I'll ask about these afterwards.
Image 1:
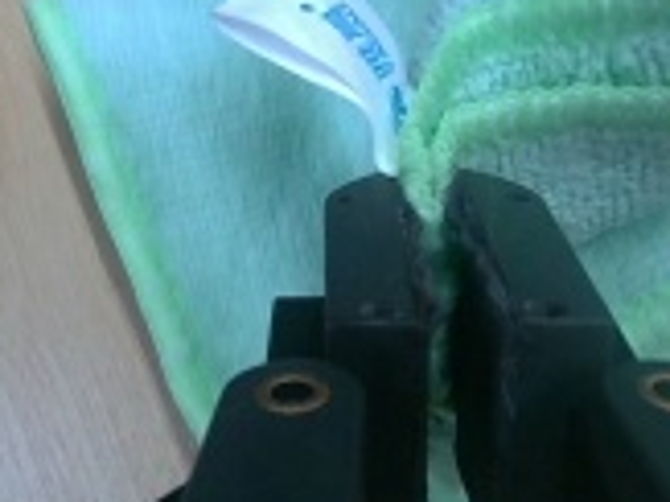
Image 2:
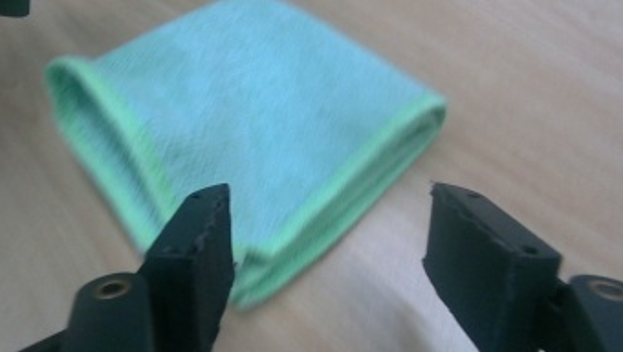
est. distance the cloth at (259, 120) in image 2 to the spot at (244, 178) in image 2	2.8 cm
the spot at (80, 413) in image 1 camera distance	15.1 cm
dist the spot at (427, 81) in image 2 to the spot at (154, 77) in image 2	12.5 cm
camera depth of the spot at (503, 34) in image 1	9.7 cm
